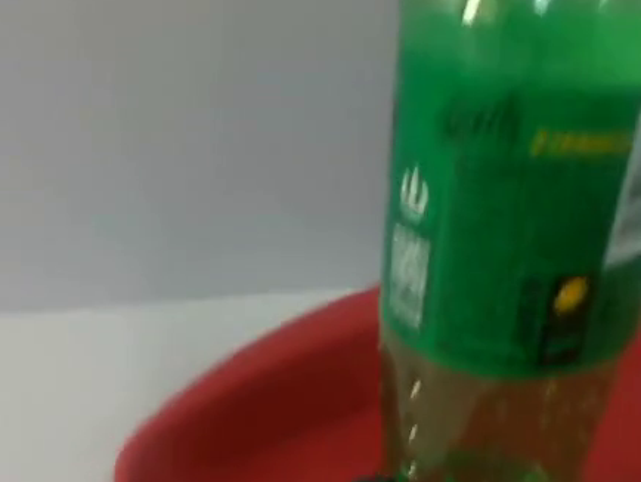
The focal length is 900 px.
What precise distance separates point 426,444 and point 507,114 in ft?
0.284

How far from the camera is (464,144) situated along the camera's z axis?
16.5cm

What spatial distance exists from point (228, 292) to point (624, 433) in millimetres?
173

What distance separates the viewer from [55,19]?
1.044 ft

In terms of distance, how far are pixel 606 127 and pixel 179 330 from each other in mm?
245

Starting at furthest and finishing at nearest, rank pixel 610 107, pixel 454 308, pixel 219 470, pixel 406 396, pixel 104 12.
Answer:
pixel 104 12 → pixel 219 470 → pixel 406 396 → pixel 454 308 → pixel 610 107

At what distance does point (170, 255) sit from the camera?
376 millimetres

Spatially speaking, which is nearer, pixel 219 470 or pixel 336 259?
pixel 219 470

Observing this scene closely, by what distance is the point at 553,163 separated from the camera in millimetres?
161

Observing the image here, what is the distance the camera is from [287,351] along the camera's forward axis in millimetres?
315

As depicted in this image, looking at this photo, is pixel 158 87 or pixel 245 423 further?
pixel 158 87

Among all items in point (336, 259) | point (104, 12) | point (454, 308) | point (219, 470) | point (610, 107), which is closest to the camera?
point (610, 107)

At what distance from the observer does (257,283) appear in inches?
15.45

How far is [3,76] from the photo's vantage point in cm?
32.5

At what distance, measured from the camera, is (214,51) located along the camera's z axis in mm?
335

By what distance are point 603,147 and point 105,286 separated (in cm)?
26.0

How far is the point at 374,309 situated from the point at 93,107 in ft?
0.409

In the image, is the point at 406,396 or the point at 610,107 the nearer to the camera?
the point at 610,107

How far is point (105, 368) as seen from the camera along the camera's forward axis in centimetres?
34.8

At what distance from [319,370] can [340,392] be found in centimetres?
1.1

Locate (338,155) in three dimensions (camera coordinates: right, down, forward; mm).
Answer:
(8, -34, 368)

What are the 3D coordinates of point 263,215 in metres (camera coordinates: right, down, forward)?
(-0.023, -0.011, 0.375)

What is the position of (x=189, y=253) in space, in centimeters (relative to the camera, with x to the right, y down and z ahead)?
(-5.4, 0.5, 37.7)
